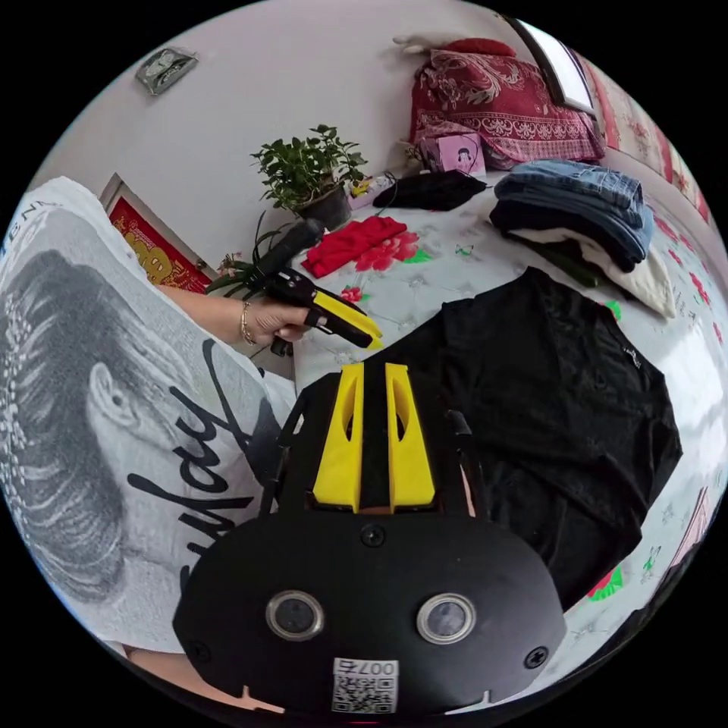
**Question:** Compute the depth of point (189, 260) in camera coordinates. Use cm. Tell me briefly.
**Answer:** From the viewpoint of this photo, point (189, 260) is 111.5 cm away.

**Question:** Based on this photo, what's the distance between point (324, 274) and point (340, 318)? Use cm. Tell me briefly.
**Answer:** The actual distance between point (324, 274) and point (340, 318) is close to 41.4 cm.

**Question:** Can you tell how far point (186, 277) is from the camera? Use cm. Tell me briefly.
**Answer:** Point (186, 277) appears at a camera distance of 114.9 cm.

**Question:** Depth of point (414, 206) from the viewer? Use cm. Tell me briefly.
**Answer:** In camera coordinates, point (414, 206) has a depth of 63.3 cm.

**Question:** I'm trying to tell which is farther from the camera, point (403, 462) or point (340, 318). Tell me briefly.
**Answer:** For point (403, 462) versus point (340, 318), the deeper object is point (340, 318).

**Question:** Identify the one closer to the camera: point (324, 274) or point (497, 291). Tell me briefly.
**Answer:** From the camera's viewpoint, the closer of point (324, 274) and point (497, 291) is point (497, 291).

